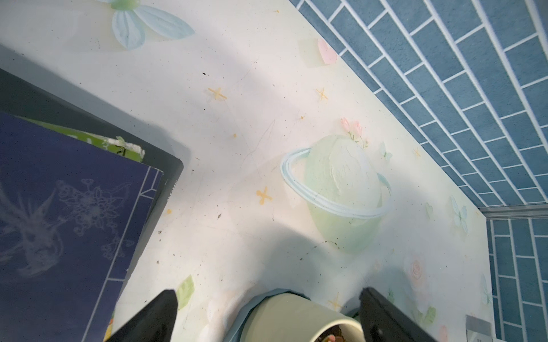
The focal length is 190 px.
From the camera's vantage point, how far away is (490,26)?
302 millimetres

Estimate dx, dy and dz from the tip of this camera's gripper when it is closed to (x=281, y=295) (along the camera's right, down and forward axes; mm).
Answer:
(15, 68, 122)

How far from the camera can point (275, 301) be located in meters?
0.205

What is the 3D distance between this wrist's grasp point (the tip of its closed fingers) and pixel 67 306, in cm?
10.7

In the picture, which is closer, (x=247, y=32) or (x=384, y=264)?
(x=247, y=32)

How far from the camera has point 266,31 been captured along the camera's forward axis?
1.006ft

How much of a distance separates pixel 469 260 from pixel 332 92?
1.959 ft

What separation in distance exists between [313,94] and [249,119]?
5.63 inches

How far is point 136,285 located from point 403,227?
0.458 m

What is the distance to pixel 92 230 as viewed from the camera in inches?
4.38

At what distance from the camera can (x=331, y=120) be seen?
34.6 cm

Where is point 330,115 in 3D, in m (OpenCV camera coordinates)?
(0.112, -0.114, 0.346)

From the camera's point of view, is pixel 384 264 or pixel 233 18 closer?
pixel 233 18

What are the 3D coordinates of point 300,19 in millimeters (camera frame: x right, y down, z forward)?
(60, -282, 352)

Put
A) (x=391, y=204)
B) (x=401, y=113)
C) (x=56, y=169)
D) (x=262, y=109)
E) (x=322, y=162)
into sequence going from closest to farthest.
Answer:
1. (x=56, y=169)
2. (x=262, y=109)
3. (x=322, y=162)
4. (x=391, y=204)
5. (x=401, y=113)

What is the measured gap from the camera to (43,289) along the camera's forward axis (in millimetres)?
96

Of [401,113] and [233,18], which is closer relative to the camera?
[233,18]

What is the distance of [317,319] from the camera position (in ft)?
0.519

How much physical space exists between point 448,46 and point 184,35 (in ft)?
1.439

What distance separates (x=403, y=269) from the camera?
374mm

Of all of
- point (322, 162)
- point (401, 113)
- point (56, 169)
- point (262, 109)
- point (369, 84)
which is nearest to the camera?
point (56, 169)

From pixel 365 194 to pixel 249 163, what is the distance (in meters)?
0.234

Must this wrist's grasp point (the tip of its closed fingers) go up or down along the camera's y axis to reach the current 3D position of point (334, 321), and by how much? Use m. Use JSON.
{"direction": "down", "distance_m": 0.052}

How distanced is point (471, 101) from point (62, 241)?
25.23 inches

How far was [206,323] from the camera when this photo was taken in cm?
19.5

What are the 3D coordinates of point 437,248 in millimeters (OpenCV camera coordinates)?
(401, 145, 454)

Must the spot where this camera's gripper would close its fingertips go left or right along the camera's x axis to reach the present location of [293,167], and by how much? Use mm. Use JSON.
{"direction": "right", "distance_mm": 38}
